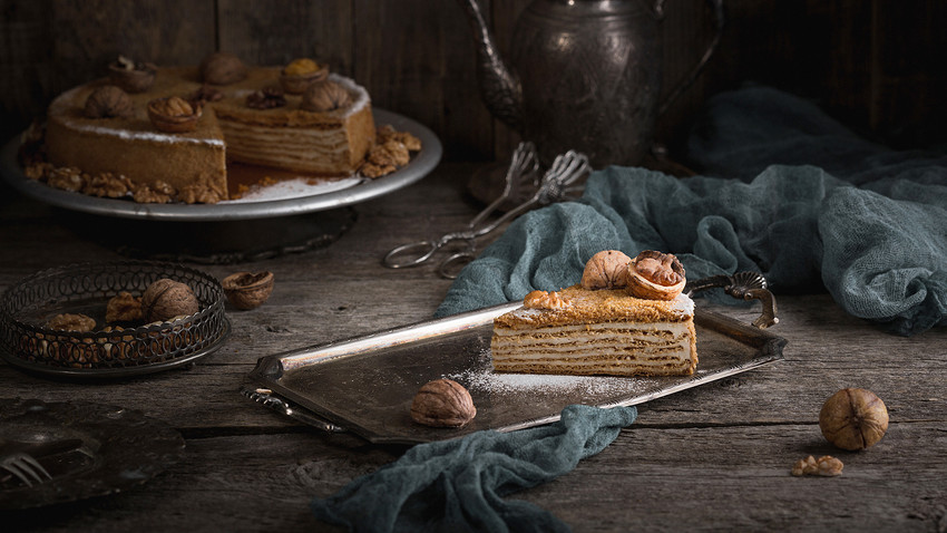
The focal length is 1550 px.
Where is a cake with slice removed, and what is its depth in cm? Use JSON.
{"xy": [211, 133], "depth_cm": 112.9}
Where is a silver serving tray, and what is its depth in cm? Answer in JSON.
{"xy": [462, 356], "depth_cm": 93.9}
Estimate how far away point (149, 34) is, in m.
1.316
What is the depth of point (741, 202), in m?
1.087
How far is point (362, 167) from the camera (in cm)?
117.0
